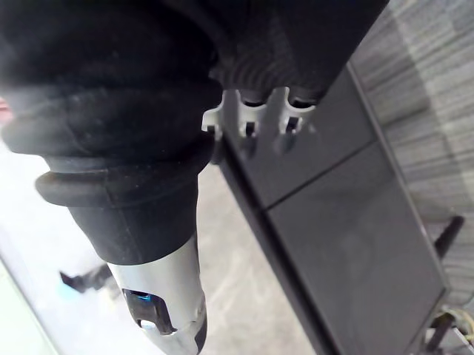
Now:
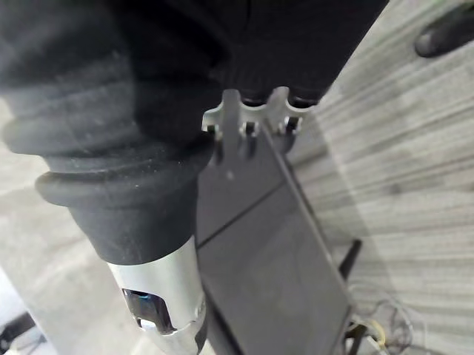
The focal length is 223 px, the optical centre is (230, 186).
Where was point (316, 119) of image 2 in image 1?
[416, 66]
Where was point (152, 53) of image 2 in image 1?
on the gripper
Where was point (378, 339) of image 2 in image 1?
[467, 333]
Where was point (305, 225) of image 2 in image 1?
[396, 192]
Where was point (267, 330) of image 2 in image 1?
[349, 297]
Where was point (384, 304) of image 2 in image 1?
out of view
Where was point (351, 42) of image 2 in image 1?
on the gripper
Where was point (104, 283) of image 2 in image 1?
hidden
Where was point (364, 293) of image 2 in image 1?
[457, 280]
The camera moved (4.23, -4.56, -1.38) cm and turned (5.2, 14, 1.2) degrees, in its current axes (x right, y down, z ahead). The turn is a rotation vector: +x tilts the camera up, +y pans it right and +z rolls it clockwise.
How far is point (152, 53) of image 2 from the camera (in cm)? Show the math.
Same point in image 1: it moves with the camera, so can't triangulate
Depth by eye ≈ 4.3 cm
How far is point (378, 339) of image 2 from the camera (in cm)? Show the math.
Same point in image 1: (467, 333)
Lens distortion: too large to triangulate
Depth by eye ≈ 86.2 cm
